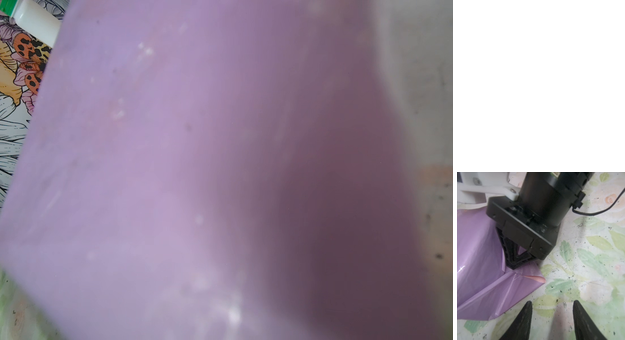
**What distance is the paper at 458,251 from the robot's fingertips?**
4.7 inches

